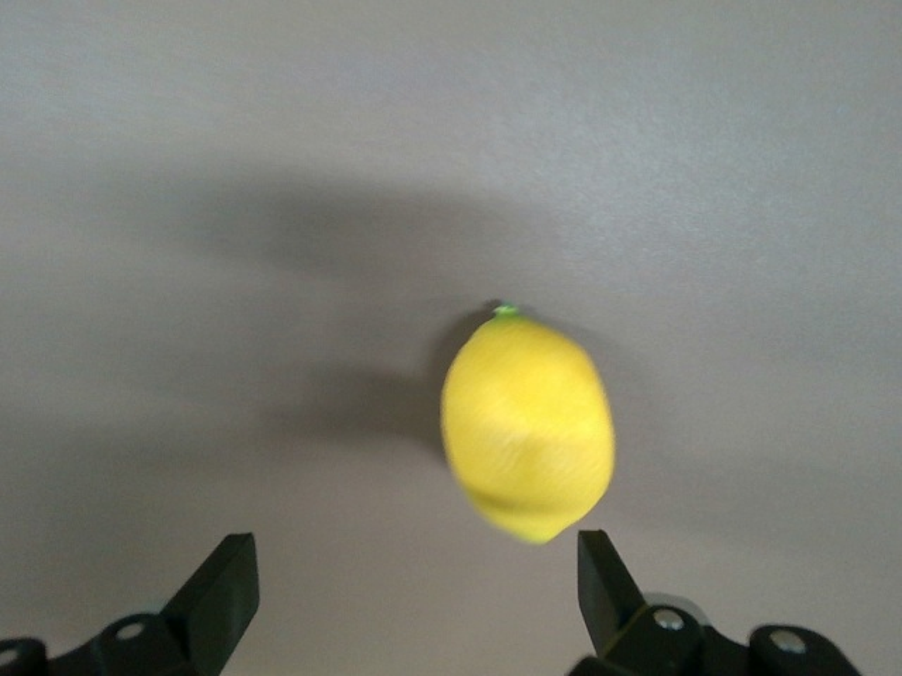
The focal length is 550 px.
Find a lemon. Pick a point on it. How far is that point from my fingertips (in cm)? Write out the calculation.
Where the fingertips would meet: at (418, 538), depth ≈ 16.4 cm
Lemon: at (527, 430), depth ≈ 18.0 cm
Forward = object depth - fingertip depth = 18.0 - 16.4 = 1.6 cm
Right of the fingertips ≈ 3.5 cm
Down from the fingertips ≈ -3.0 cm
Total distance = √(forward² + right² + down²) = √(1.6² + 3.5² + (-3.0)²) = 4.9 cm
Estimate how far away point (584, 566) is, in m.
0.14
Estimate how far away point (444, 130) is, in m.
0.20
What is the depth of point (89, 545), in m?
0.25
